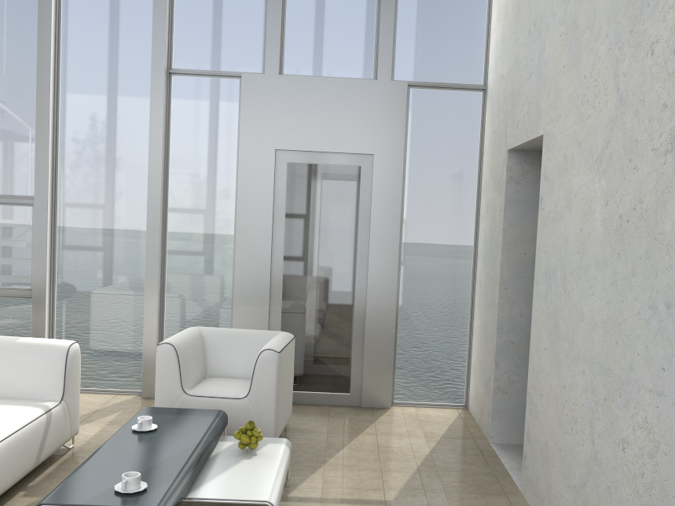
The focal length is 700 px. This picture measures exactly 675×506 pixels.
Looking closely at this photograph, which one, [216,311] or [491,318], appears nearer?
[491,318]

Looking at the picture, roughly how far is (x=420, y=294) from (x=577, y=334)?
2672 mm

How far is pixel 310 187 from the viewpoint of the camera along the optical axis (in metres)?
5.76

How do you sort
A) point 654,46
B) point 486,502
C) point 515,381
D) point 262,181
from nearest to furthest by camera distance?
point 654,46 < point 486,502 < point 515,381 < point 262,181

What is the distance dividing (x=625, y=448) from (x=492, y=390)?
2372 mm

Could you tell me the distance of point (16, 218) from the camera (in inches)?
232

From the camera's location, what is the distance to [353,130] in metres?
5.70

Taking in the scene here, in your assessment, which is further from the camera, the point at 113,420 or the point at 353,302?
the point at 353,302

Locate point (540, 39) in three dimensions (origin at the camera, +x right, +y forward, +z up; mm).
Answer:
(1213, 4150, 1276)

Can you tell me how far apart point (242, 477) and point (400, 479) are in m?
1.19

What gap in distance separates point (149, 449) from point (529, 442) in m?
2.09

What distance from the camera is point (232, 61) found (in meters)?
5.80

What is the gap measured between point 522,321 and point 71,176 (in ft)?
12.5

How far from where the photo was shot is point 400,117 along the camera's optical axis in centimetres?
569

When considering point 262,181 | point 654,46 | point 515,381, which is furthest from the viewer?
point 262,181

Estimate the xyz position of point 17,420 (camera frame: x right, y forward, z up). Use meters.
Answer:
(-1.74, 3.84, -0.91)

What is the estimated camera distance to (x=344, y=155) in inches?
225

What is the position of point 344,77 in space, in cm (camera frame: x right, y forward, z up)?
(6, 579, 145)

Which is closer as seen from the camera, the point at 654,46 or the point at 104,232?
the point at 654,46

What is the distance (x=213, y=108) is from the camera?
5.82 meters

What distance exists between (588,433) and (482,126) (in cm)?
333

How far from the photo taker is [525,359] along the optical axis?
16.2 ft

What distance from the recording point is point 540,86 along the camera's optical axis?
13.4 feet
